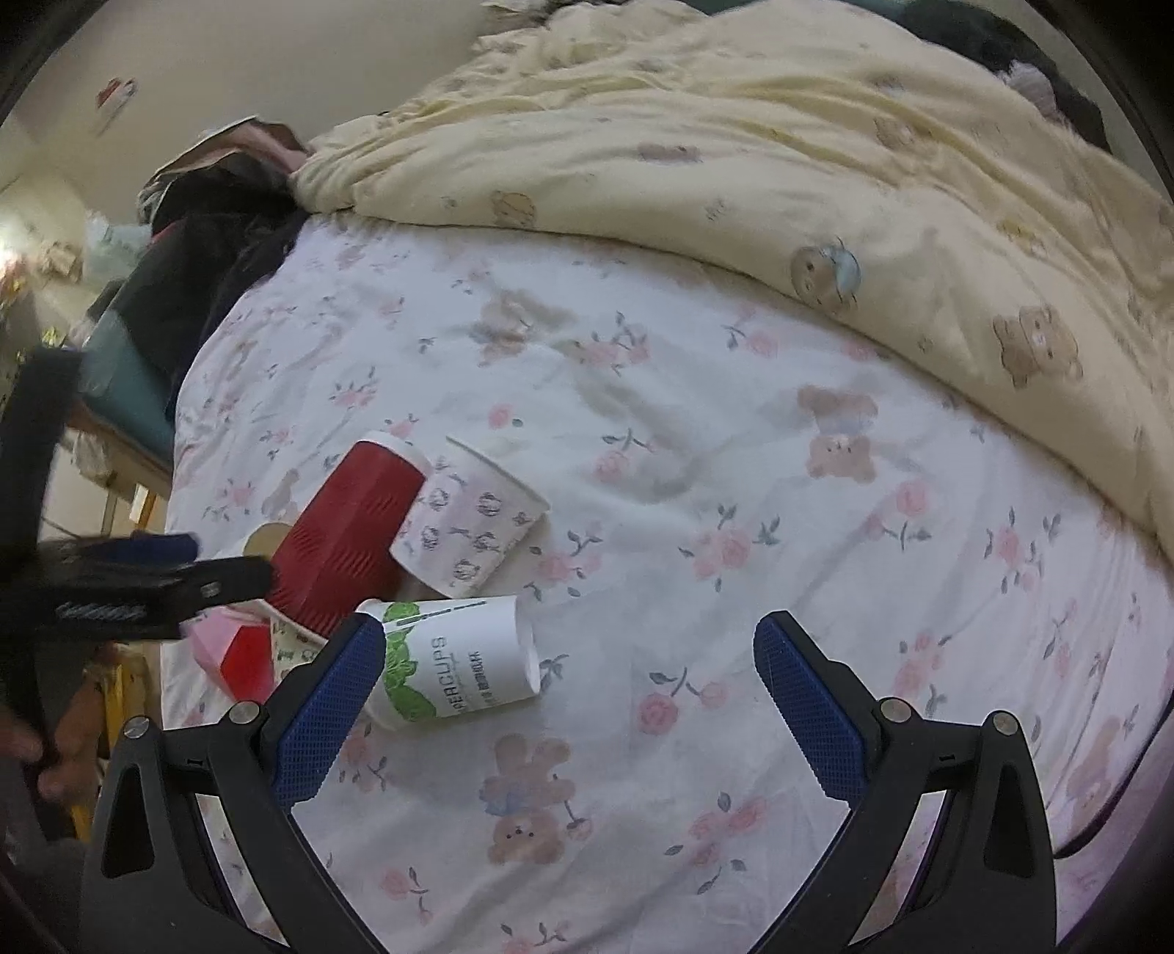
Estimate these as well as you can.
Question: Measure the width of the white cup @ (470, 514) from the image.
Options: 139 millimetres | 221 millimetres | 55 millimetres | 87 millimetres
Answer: 55 millimetres

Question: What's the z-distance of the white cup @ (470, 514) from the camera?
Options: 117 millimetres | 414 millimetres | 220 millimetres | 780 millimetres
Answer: 220 millimetres

